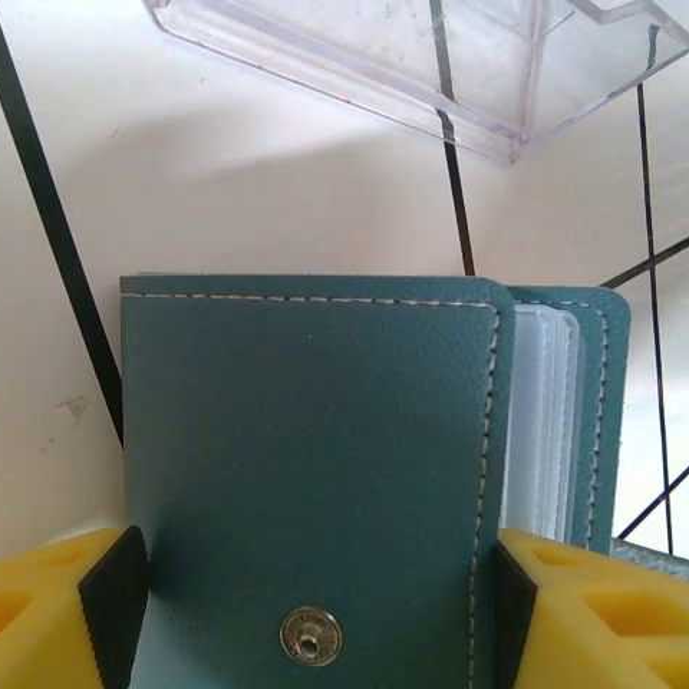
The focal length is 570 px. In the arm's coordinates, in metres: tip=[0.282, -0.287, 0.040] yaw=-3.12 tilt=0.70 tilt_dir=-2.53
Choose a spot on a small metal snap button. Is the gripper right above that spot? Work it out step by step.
Small metal snap button: at (309, 635)
Going straight down, the gripper lands at: (307, 554)
Gap right in the image: about -0.004 m
Gap up in the image: about -0.009 m
Image right, in the arm's axes = (cos(yaw), sin(yaw)) = (cos(-3.12), sin(-3.12)) = (-1.000, -0.022)
Image up, in the arm's axes = (-sin(yaw), cos(yaw)) = (0.022, -1.000)
Move = gap right * image right + gap up * image up = -0.004 * (-1.000, -0.022) + (-0.009) * (0.022, -1.000) = (0.004, 0.009) m
New position = tip + move = (0.282, -0.287) + (0.004, 0.009) = (0.286, -0.278) m
Length of the move = sqrt(0.004^2 + 0.009^2) = 0.010 m
Lined up (within 0.02 m)? 0.010 < 0.02, so yes
